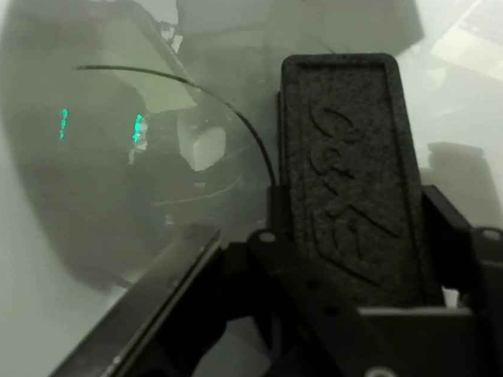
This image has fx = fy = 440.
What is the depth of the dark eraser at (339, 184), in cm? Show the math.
Real size ≈ 4.9 cm
Edges: (288, 194), (418, 170)
Size in the image = √((418 - 288)² + (194 - 170)²) = 132 px
Distance from the camera = focal length · real size / size in the image = 440 · 4.9 / 132 = 16.3 cm
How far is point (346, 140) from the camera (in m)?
0.17
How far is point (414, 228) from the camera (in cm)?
14.8
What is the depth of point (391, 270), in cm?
14.4
